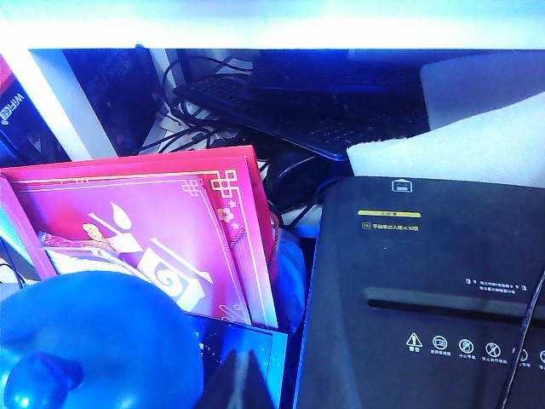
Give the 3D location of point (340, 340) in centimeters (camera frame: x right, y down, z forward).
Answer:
(5.5, 12.0, 34.1)

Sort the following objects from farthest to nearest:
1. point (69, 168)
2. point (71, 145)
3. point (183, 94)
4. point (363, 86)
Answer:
point (183, 94) > point (363, 86) > point (71, 145) > point (69, 168)

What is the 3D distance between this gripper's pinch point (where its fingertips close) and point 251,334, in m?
0.45

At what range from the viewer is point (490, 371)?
0.31 m

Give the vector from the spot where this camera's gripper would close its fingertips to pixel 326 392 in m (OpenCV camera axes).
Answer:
(0.049, 0.117, 0.221)

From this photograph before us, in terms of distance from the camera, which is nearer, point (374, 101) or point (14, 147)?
point (14, 147)

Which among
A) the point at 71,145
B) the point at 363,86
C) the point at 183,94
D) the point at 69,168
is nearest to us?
the point at 69,168

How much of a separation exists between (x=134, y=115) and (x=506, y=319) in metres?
0.72

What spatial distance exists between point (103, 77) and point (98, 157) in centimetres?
19.3

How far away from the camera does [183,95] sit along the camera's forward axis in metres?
0.78

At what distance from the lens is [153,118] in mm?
852

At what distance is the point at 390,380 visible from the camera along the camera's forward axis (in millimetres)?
316

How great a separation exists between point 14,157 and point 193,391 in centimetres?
41.5

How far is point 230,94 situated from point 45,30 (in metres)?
0.37

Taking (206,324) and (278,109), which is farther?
(278,109)

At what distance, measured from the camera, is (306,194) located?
0.65m

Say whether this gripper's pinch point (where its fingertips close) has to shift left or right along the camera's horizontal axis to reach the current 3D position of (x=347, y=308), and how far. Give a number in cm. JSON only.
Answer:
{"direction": "right", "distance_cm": 7.4}

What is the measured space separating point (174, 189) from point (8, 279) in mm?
418

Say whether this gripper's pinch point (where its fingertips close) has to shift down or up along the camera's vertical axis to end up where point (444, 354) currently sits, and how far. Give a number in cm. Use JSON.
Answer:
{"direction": "down", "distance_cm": 8.9}

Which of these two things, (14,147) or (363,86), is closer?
(14,147)

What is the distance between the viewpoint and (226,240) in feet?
1.55

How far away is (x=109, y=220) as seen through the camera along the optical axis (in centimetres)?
49.8

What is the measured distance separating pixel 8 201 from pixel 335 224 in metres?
0.41

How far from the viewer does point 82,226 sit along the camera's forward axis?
1.674ft

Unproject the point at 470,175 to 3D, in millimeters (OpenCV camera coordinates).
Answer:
(224, -32, 452)

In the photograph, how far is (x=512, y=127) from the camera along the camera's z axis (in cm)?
41.4

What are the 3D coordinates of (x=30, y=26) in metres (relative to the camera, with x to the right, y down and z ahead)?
(-0.264, -0.188, 0.413)
